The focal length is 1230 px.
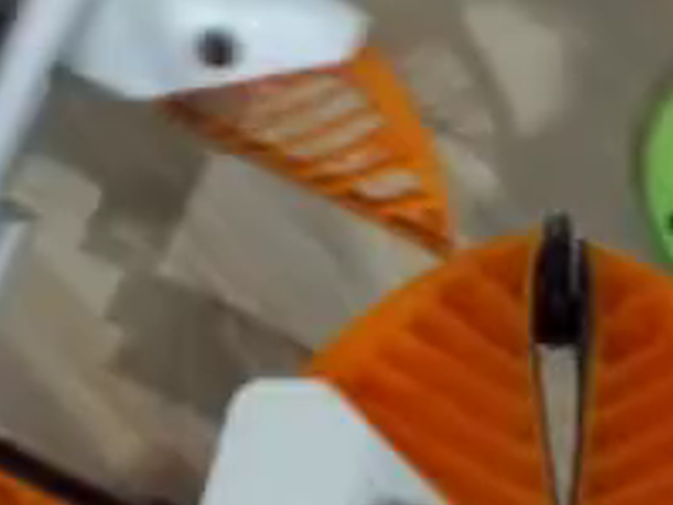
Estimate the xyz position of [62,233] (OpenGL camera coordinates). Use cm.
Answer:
(-10.0, 0.7, -48.2)

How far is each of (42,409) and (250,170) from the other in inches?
5.05

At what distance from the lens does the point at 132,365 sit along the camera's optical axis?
0.49 m

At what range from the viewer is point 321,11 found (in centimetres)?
26.8

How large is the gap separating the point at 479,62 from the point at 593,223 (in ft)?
0.24

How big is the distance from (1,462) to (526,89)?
22.2 centimetres

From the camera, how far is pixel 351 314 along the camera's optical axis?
1.554ft

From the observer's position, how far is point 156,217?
0.47 m

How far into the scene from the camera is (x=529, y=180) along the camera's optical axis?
44.9 centimetres

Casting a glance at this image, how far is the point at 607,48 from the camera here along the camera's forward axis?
1.412ft

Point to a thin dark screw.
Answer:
(556, 284)

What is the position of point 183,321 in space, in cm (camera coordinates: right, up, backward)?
(-5.6, -2.6, -48.5)

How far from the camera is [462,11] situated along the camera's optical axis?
435mm

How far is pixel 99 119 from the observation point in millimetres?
467
